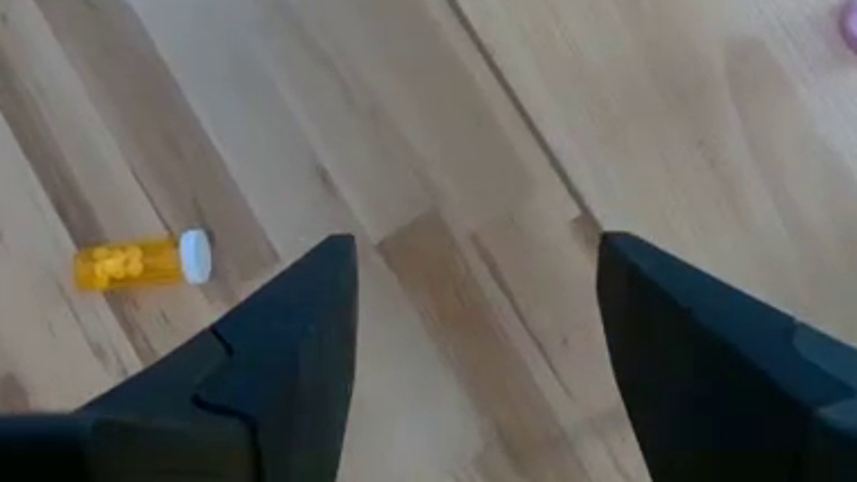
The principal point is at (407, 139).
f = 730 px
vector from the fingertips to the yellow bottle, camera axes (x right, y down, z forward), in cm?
(-13.9, 4.3, 25.4)

